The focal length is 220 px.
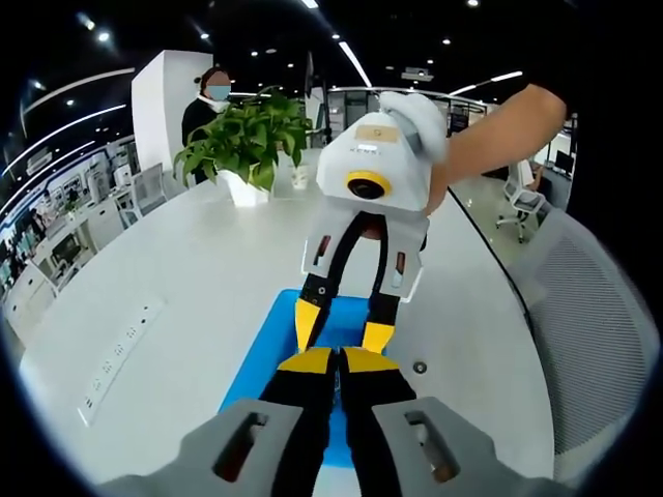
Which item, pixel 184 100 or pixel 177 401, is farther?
pixel 184 100

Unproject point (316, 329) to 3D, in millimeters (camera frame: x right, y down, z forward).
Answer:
(-15, 63, 163)

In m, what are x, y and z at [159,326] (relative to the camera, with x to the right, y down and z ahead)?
(-0.272, 0.119, 0.240)

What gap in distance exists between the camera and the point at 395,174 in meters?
0.110

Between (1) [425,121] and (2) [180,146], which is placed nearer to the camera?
(1) [425,121]

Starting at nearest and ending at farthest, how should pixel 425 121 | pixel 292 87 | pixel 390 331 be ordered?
pixel 425 121 < pixel 390 331 < pixel 292 87

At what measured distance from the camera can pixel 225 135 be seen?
1.427 feet

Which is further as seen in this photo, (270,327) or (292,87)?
(292,87)

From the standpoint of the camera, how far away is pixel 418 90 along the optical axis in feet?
14.376

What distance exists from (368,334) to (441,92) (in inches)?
260.34

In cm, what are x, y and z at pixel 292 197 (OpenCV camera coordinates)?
(-13.1, -16.0, 65.1)

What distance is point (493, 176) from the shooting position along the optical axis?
390.2 centimetres

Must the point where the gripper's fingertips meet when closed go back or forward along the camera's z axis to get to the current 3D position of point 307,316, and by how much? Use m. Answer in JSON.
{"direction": "forward", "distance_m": 0.049}

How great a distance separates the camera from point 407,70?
3745 millimetres

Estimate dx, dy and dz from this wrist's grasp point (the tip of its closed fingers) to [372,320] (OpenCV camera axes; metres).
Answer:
(0.023, -0.007, 0.035)

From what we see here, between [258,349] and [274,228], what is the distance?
342 millimetres

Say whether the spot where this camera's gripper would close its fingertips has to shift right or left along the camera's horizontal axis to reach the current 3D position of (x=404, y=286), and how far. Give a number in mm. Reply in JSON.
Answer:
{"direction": "right", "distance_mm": 47}

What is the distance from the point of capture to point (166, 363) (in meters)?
0.192

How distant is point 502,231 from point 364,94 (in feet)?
16.338

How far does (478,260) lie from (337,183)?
35.1 centimetres

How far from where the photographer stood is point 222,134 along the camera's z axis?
0.434 meters

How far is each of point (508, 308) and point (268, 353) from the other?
1.101ft

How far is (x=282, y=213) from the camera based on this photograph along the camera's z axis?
0.552m

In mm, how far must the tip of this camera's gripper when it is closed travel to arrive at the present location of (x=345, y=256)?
81

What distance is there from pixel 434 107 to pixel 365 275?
26.8 centimetres

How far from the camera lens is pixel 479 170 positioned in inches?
7.85

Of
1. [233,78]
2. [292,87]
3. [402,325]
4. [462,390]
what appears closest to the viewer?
[462,390]
